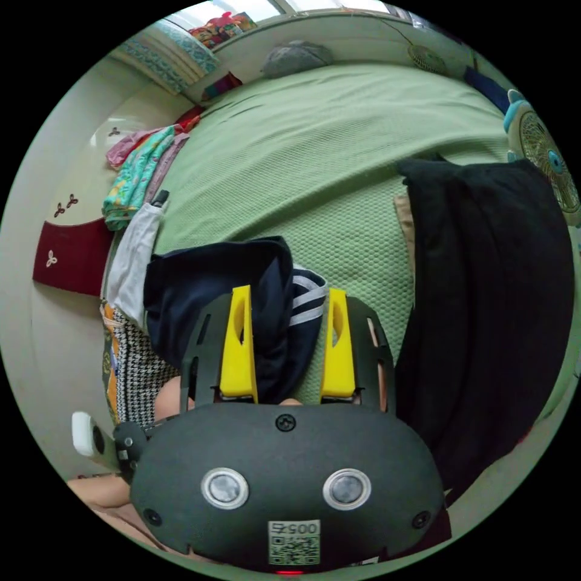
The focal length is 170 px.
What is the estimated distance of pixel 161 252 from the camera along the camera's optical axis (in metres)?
0.371

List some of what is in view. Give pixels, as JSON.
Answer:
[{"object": "green bed", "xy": [315, 139]}, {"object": "dark blue t-shirt", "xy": [240, 281]}, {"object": "black garment", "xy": [490, 290]}, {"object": "small fan", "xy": [544, 163]}]

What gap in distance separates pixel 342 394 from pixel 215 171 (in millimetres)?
507

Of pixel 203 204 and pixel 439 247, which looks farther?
pixel 203 204

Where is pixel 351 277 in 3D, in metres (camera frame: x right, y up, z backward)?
(0.074, 0.021, -0.201)

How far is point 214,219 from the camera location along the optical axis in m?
0.311

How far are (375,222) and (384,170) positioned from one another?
0.286ft

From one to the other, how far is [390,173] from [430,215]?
0.140 m

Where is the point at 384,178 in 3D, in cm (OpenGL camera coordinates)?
(13.3, 16.6, -18.6)

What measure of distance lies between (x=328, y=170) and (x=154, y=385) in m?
1.066

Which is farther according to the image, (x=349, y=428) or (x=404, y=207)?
(x=404, y=207)

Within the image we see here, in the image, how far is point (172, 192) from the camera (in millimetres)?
429

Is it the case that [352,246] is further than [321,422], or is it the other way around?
[352,246]

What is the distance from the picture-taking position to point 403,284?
17.2 cm

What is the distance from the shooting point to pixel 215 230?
303 mm

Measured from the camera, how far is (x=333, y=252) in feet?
0.695

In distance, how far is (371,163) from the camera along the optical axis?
0.184m

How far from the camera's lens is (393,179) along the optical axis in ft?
0.600
